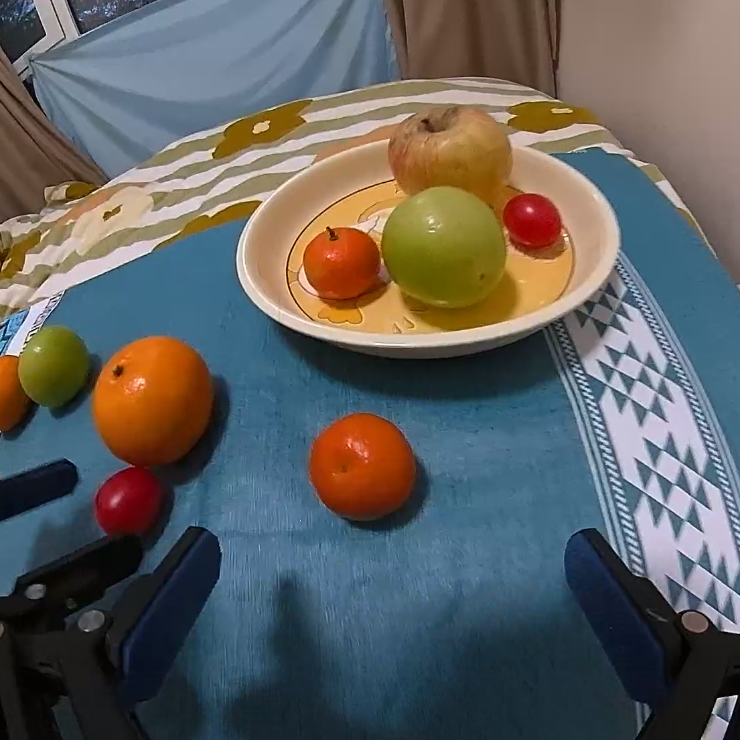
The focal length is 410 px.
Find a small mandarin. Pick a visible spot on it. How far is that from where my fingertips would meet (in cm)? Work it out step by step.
Where the fingertips would meet: pixel (395, 528), depth ~ 12.9 cm
Small mandarin: pixel (361, 466), depth ~ 13.0 cm
Forward = object depth - fingertip depth = 13.0 - 12.9 = 0.1 cm
Right of the fingertips ~ -1.1 cm
Down from the fingertips ~ -2.0 cm
Straight-line distance = sqrt(forward**2 + right**2 + down**2) = sqrt(0.1**2 + (-1.1)**2 + (-2.0)**2) = 2.3 cm
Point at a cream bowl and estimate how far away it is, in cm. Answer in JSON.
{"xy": [256, 280], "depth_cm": 17.9}
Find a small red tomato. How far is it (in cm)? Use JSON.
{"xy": [128, 499], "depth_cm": 14.2}
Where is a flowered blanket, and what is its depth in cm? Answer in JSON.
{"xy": [135, 187], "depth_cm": 82.4}
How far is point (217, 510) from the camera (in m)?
0.159
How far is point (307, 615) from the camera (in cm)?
13.4
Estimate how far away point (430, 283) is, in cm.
16.1
